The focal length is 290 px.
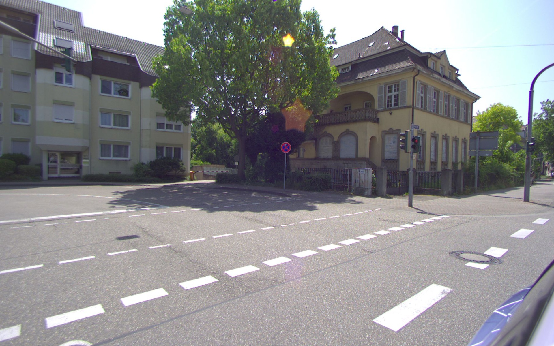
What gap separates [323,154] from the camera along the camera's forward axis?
86.6 ft

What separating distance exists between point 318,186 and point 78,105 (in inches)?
791

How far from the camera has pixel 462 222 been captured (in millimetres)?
8570

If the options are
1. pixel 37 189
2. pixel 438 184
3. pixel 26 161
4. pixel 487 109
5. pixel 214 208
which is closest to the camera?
pixel 214 208

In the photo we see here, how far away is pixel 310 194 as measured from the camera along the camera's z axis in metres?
16.0

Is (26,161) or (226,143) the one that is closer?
(26,161)

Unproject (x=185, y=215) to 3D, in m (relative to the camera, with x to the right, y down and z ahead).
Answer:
(-2.89, 1.45, 9.49)

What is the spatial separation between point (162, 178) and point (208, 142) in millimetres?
23537

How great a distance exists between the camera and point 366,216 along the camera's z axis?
938 cm

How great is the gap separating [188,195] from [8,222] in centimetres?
797

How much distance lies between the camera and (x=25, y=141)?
24.6 meters

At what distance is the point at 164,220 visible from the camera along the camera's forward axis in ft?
28.0

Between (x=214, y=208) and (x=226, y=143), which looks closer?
(x=214, y=208)

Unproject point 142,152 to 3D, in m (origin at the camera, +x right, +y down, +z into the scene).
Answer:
(-12.01, -1.49, 26.32)

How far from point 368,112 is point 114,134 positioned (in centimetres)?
2200

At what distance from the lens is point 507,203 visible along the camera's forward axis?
1310cm

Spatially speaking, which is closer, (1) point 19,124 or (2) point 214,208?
(2) point 214,208

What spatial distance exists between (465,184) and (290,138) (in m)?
11.6

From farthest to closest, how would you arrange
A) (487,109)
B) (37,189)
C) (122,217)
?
(487,109)
(37,189)
(122,217)

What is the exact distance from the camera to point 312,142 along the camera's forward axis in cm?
2714

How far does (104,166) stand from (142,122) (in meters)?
4.92

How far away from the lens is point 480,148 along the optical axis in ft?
59.2

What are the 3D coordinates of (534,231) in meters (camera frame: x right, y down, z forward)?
(6.56, 1.50, 7.20)
